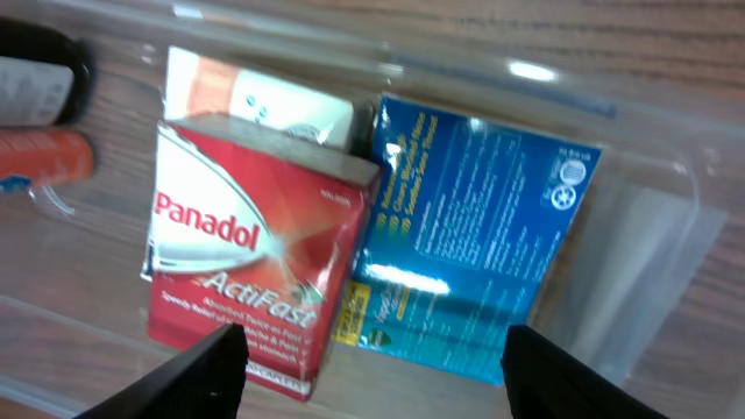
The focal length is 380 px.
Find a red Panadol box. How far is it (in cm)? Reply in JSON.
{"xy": [260, 203], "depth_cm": 11.7}
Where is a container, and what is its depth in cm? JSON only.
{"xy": [640, 307], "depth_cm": 18.0}
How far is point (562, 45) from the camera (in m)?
0.161
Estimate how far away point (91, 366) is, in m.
0.251
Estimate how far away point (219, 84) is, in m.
0.144
